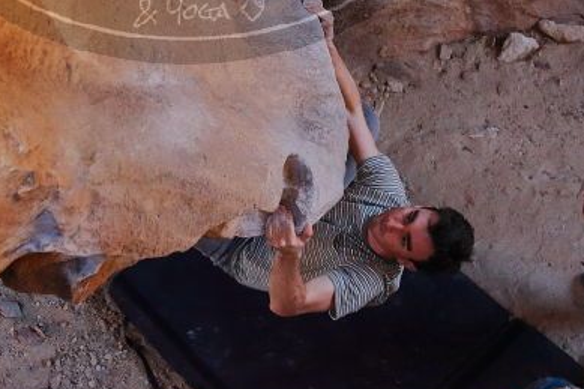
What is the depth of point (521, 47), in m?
2.957
